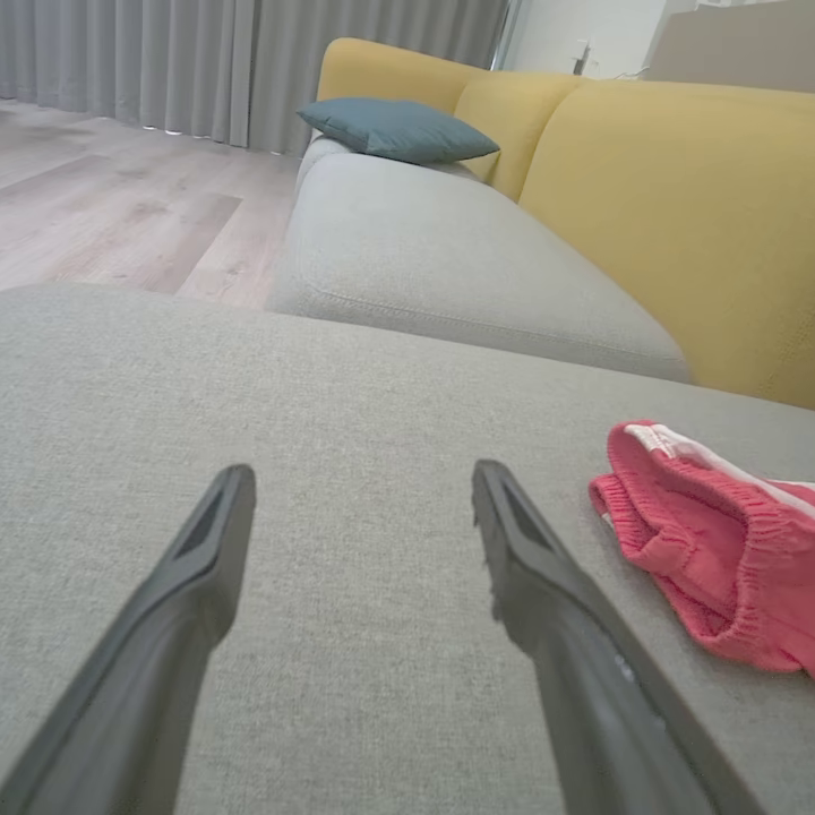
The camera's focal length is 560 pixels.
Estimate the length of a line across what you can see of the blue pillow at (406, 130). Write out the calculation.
Physical size ≈ 64.3 cm
Endpoints: (300, 110), (498, 149)
Apparent size = √((498 - 300)² + (149 - 110)²) = 202 px
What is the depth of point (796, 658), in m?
0.23
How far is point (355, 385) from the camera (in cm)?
37.1
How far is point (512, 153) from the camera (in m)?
1.66
